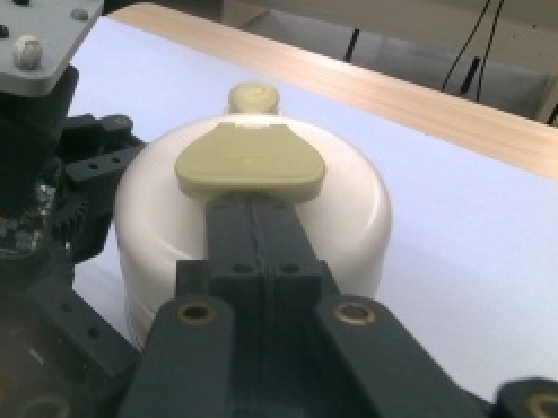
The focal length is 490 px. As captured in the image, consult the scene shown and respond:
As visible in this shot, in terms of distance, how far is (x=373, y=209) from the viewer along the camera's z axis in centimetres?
11.7

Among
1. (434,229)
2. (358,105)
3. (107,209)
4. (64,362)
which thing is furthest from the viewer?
(358,105)

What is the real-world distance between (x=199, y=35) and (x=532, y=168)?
1.097ft

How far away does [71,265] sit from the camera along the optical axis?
13.2 centimetres

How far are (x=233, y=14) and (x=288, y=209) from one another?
6.394ft

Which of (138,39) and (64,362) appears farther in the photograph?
(138,39)

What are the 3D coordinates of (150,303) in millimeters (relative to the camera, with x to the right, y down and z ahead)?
(-29, 21, 107)

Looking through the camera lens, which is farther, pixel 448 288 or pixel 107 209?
pixel 448 288

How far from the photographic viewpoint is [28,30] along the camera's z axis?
3.76 inches

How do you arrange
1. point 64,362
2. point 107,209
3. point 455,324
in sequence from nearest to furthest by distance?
point 64,362, point 107,209, point 455,324

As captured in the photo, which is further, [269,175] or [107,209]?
[107,209]

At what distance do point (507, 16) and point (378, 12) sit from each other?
1.041 ft

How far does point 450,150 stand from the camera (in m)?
0.351

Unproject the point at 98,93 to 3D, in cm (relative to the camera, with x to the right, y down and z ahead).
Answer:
(-14.7, -9.4, 38.2)

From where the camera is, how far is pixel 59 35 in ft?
0.326

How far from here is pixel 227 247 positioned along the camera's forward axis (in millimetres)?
84

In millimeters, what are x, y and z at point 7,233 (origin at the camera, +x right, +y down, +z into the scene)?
(-67, 6, 113)

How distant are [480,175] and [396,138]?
0.058 m

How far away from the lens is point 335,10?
1.489 m

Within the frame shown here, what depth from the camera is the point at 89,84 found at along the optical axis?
1.281 feet

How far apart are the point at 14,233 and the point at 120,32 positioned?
0.403 meters

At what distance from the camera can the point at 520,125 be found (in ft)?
1.381
